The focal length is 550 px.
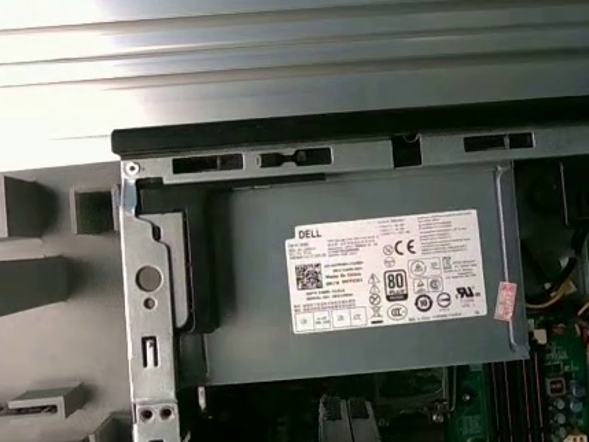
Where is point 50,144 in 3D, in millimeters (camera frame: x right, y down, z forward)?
(-171, -53, 382)

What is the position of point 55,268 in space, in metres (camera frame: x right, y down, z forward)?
(-0.157, 0.031, 0.360)

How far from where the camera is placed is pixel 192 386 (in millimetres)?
217

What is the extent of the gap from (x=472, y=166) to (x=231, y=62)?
0.220 metres

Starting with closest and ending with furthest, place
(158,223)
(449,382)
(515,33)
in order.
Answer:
1. (158,223)
2. (449,382)
3. (515,33)

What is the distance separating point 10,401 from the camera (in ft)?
1.143

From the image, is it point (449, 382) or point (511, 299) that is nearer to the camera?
point (511, 299)

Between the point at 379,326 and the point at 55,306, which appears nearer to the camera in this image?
the point at 379,326

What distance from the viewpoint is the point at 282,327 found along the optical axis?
217 millimetres

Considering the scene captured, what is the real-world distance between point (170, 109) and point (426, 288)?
0.785ft

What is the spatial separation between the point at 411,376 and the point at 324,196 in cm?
18.4

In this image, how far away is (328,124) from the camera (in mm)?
209

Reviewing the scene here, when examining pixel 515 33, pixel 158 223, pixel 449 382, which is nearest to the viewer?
pixel 158 223

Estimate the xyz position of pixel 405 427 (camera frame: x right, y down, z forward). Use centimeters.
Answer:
(7.3, 13.5, 35.4)

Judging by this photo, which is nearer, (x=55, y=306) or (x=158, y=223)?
(x=158, y=223)

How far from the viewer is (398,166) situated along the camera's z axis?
0.210 metres

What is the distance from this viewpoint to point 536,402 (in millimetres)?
351

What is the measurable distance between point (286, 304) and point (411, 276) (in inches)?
2.02

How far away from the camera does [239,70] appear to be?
14.97 inches

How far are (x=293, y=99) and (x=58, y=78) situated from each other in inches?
6.53

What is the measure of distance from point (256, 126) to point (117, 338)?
0.225 meters

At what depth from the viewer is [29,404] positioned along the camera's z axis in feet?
1.143

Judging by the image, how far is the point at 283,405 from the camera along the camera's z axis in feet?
1.170
